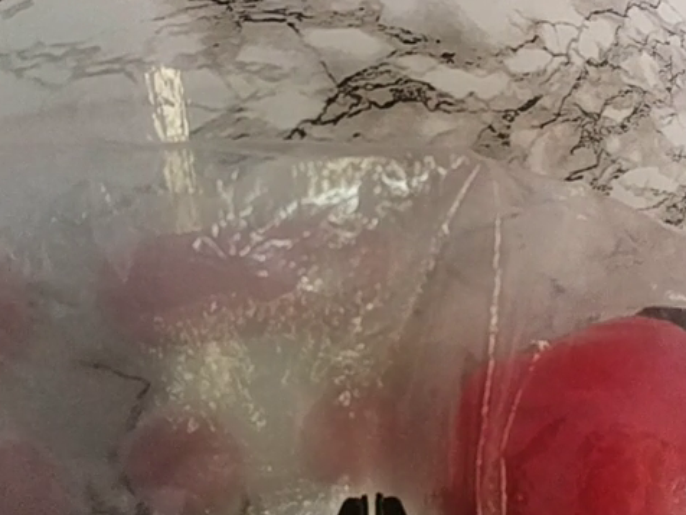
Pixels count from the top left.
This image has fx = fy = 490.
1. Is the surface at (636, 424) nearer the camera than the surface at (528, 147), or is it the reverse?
surface at (636, 424)
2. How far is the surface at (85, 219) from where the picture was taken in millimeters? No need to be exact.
92
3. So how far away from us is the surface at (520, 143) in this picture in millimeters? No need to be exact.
140
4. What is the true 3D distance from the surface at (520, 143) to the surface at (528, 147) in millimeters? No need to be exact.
3
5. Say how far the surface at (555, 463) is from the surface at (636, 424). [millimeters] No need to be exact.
18
